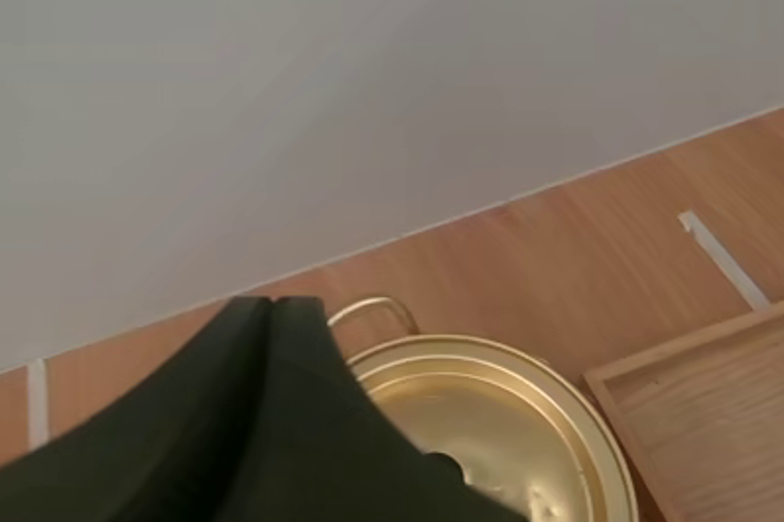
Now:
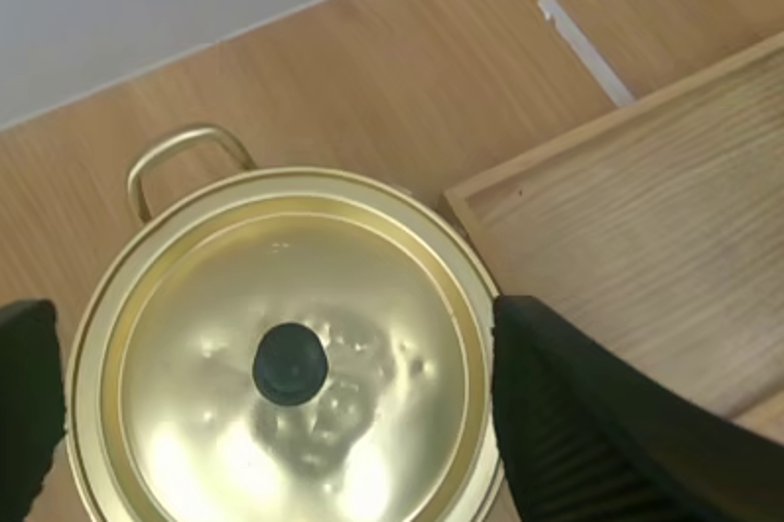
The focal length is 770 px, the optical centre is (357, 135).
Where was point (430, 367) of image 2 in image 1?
[559, 512]
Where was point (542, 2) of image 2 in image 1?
[682, 217]
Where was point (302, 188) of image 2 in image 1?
[457, 352]
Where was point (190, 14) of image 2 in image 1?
[377, 213]
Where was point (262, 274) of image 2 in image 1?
[420, 420]
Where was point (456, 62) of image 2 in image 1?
[601, 264]
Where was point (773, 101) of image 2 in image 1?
out of view
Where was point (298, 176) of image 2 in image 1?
[454, 342]
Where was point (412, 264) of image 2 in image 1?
[547, 425]
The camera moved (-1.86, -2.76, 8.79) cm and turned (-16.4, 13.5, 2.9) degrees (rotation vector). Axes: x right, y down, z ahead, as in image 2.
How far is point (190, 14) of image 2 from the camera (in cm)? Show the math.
In image 1: (377, 213)
Lens distortion: small
Without the rotation = (377, 213) rotated by (16.4, -13.5, -2.9) degrees = (189, -7)
Shift in y = -7 − 14 = -21 px
Pixels from centre = -7 − 135 = -142 px
Depth = (focal length × move down − pixels from centre × move ahead) / shift = (770 × (-2.76) − (-142) × 8.79) / (-21) = (-2125.2 − (-1248.18)) / (-21) = -877.02 / (-21) = 41.8 cm
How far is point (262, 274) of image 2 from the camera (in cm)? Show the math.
In image 1: (420, 420)
Lens distortion: small
Without the rotation = (420, 420) rotated by (16.4, -13.5, -2.9) degrees = (246, 189)
Shift in y = 189 − 274 = -85 px
Pixels from centre = 189 − 135 = 54 px
Depth = (focal length × move down − pixels from centre × move ahead) / shift = (770 × (-2.76) − 54 × 8.79) / (-85) = (-2125.2 − 474.66) / (-85) = -2599.86 / (-85) = 30.6 cm
